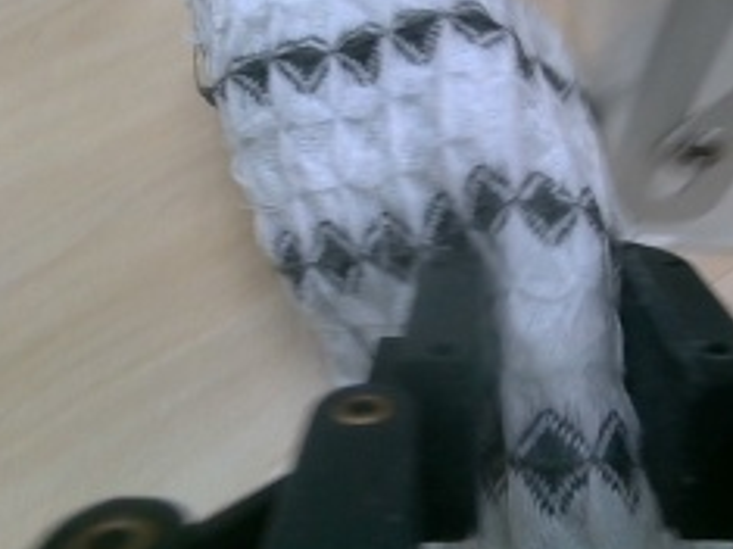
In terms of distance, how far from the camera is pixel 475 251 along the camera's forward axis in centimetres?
9.3

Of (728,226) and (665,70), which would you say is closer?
(665,70)

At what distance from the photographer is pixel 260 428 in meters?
0.134

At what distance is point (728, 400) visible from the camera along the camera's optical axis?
6.8 cm

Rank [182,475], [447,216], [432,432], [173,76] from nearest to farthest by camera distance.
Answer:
[432,432], [447,216], [182,475], [173,76]

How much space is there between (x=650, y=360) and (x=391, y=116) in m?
0.048

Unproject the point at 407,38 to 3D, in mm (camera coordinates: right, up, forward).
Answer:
(6, 34, 96)

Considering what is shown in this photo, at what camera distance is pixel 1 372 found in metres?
0.145

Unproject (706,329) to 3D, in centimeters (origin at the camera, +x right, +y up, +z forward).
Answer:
(4.0, -0.7, 7.5)

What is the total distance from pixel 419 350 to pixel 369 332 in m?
0.030

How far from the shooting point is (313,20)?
3.99 inches

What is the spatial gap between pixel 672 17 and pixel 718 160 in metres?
0.032

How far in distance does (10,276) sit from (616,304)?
125 mm

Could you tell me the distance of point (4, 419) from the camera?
0.461 ft

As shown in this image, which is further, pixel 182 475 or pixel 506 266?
pixel 182 475

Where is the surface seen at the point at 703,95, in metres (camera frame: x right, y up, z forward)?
(0.052, 0.028, 0.096)

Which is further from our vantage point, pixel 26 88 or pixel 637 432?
pixel 26 88

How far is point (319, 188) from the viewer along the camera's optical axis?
0.328ft

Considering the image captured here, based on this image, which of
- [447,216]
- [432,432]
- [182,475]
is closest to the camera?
[432,432]

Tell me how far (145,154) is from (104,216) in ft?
0.056

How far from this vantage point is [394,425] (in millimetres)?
68

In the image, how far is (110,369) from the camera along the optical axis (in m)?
0.142

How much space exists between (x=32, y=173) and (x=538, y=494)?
135mm
